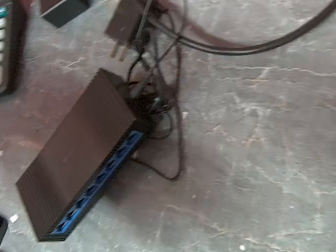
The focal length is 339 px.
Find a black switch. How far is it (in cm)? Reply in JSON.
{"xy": [80, 157], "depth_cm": 29.2}
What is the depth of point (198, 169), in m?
0.277
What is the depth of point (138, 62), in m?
0.314
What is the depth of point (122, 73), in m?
0.339
